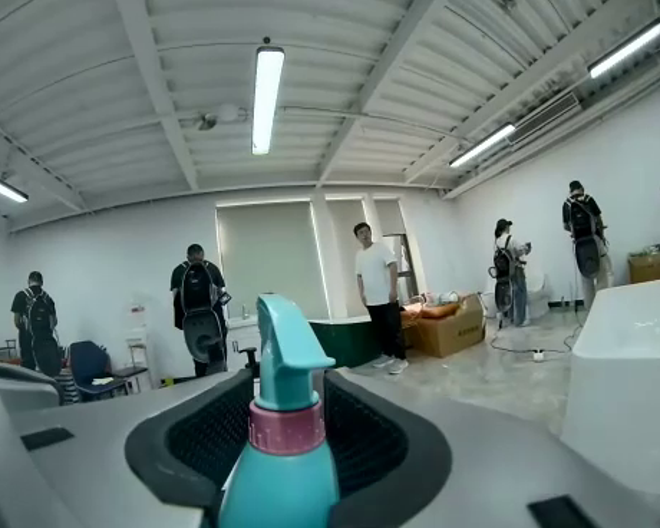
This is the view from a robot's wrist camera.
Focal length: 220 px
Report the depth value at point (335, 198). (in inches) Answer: approx. 150.7 inches
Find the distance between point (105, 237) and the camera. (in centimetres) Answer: approx. 219.1 centimetres
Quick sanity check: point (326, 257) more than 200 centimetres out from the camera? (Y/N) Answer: Y
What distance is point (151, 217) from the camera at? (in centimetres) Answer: approx. 253.3 centimetres
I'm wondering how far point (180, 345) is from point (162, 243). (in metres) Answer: approx. 1.525 metres
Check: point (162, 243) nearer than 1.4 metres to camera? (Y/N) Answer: N
